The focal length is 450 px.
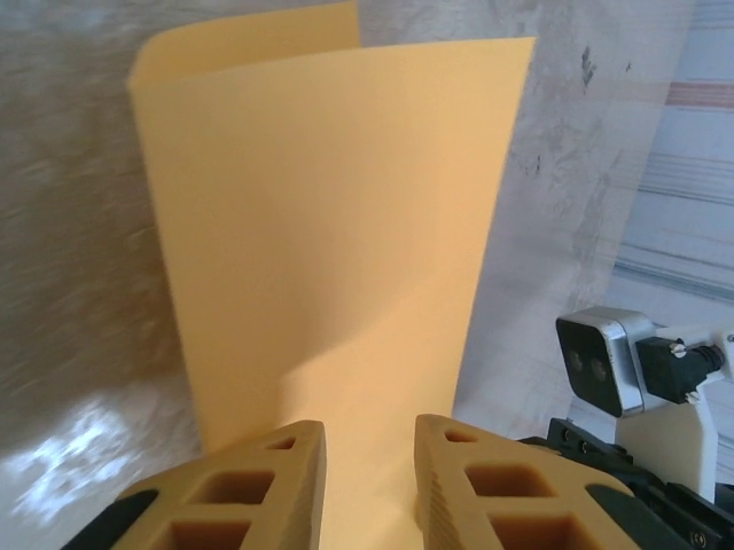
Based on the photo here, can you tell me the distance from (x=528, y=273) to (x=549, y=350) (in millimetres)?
156

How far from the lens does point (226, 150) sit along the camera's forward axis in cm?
9.1

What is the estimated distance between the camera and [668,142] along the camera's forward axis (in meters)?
0.539

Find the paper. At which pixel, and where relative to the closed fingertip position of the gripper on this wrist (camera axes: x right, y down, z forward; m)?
(333, 229), offset (-0.009, -0.046, 0.029)

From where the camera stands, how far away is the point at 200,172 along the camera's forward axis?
89 mm

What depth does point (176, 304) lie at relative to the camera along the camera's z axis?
0.320ft

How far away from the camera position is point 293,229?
11.1 cm

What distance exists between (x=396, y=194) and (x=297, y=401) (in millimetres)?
69

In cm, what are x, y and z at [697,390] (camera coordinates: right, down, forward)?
(13.0, 4.6, 17.1)

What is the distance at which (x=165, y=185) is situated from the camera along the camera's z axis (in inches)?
3.42

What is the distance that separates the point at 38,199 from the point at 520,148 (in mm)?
205

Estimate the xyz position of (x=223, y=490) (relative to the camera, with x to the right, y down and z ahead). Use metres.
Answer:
(-0.023, 0.036, 0.072)

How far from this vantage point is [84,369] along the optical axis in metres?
0.087

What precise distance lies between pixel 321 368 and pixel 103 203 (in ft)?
0.254

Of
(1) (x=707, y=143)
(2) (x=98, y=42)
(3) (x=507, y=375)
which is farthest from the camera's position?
(1) (x=707, y=143)

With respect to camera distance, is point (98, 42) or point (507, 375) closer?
point (98, 42)

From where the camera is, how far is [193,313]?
100 millimetres

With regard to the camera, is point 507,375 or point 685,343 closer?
point 685,343
